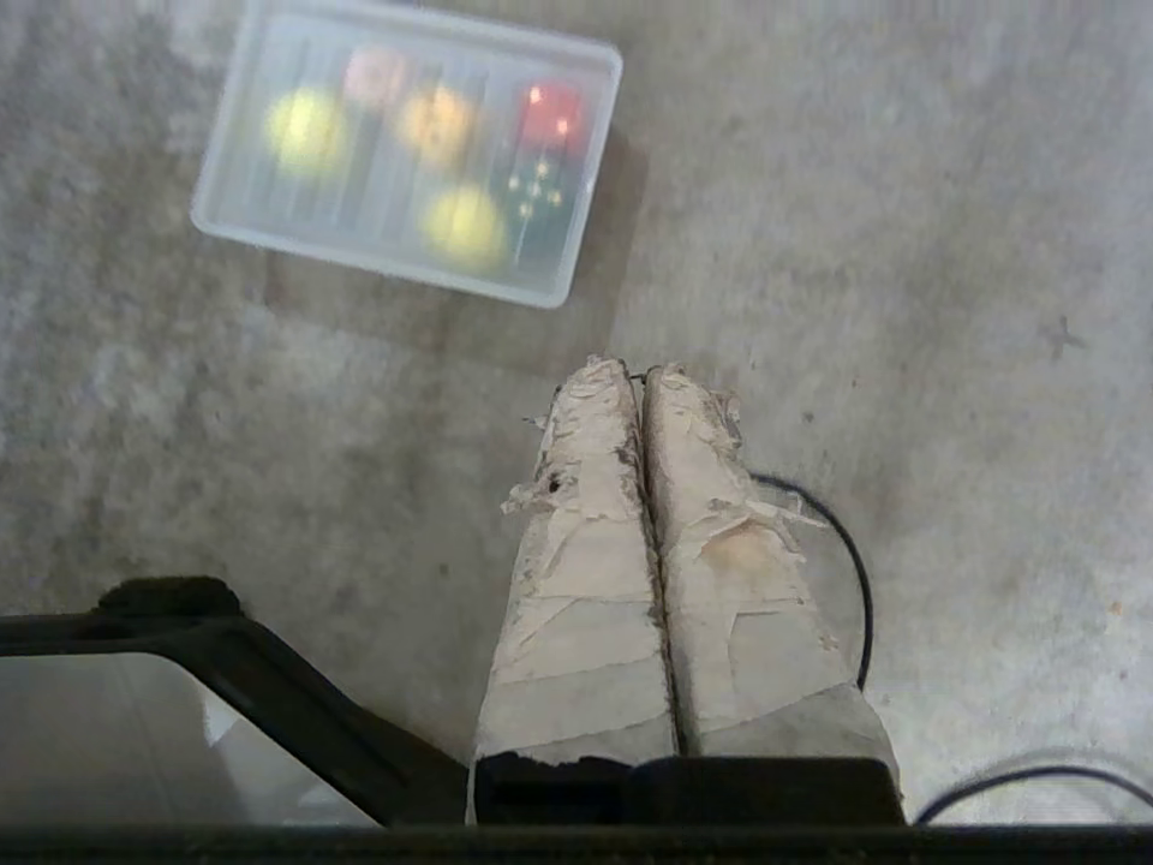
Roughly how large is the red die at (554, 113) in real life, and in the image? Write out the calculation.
Actual span ≈ 4.6 cm
Edge pixels: (551, 149), (558, 82)
Span in pixels = √((558 - 551)² + (149 - 82)²) = 67 px
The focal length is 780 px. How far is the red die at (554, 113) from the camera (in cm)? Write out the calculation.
Distance = focal length · actual span / span in pixels = 780 · 4.6 / 67 = 53.6 cm
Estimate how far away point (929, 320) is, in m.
0.559
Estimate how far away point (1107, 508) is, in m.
0.551
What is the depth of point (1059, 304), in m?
0.554
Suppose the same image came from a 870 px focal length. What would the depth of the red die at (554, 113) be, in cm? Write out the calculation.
Distance = focal length · actual span / span in pixels = 870 · 4.6 / 67 = 59.7 cm
